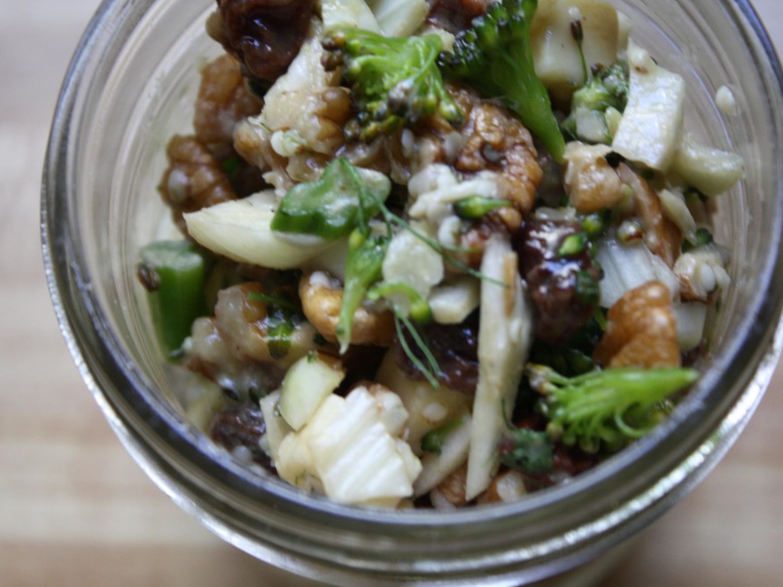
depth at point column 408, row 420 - 14.7 centimeters
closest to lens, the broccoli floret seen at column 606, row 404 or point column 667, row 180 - The broccoli floret seen at column 606, row 404
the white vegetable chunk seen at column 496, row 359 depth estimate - 13.9 centimeters
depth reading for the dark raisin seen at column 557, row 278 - 13.8 centimeters
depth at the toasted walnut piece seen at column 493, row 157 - 14.7 centimeters
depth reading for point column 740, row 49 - 15.6 centimeters
